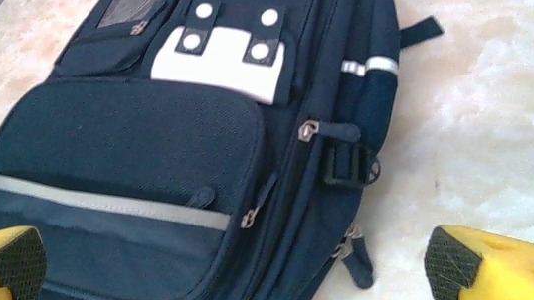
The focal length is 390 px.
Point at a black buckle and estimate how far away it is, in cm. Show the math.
Position in the image: (363, 176)
Endpoints: (338, 187), (372, 153)
Size in pixels = sqrt((372 - 338)^2 + (187 - 153)^2) = 48 px
Real size: about 3.5 cm
Depth = focal length * real size / size in pixels = 390 * 3.5 / 48 = 28.4 cm
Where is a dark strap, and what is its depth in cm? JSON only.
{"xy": [427, 29], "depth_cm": 39.1}
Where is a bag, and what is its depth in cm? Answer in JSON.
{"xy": [188, 161], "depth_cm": 26.9}
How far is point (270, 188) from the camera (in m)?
0.256
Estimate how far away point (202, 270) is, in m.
0.226
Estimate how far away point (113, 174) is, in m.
0.278
